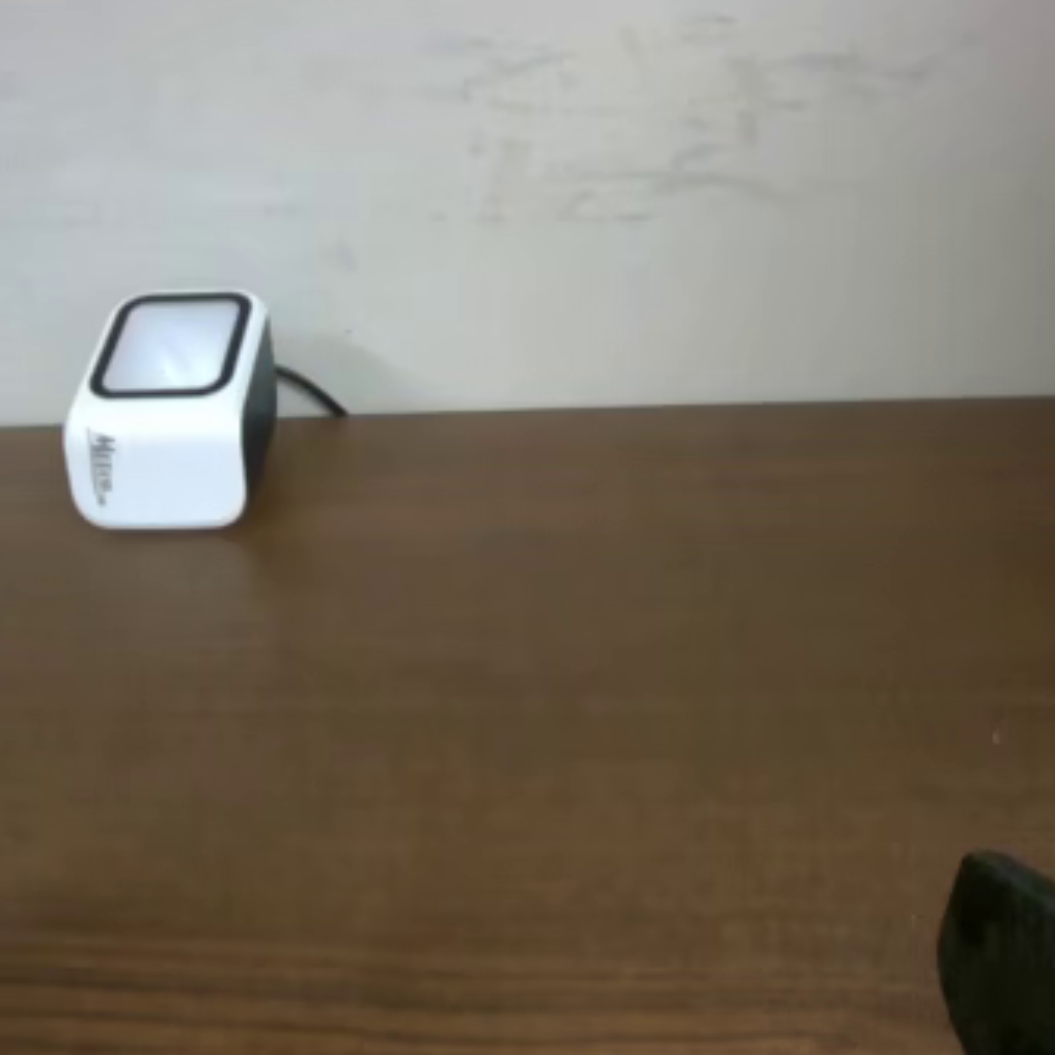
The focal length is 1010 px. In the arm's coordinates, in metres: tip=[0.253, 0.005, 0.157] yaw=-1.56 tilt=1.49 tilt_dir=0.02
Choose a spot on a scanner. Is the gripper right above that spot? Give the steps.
Scanner: at (169, 409)
Going straight down, the gripper lands: below the picture
Offset right in the picture ≈ -0.148 m
Offset up in the picture ≈ 0.391 m
Picture right, in the arm's axes = (cos(yaw), sin(yaw)) = (cos(-1.56), sin(-1.56)) = (0.011, -1.000)
Picture up, in the arm's axes = (-sin(yaw), cos(yaw)) = (1.000, 0.011)
Move = offset right * picture right + offset up * picture up = -0.148 * (0.011, -1.000) + 0.391 * (1.000, 0.011) = (0.389, 0.152) m
Target = tip + move = (0.253, 0.005) + (0.389, 0.152) = (0.642, 0.157) m
Distance to move = sqrt(0.389^2 + 0.152^2) = 0.418 m
Lined up (within 0.02 m)? 0.418 >= 0.02, so no
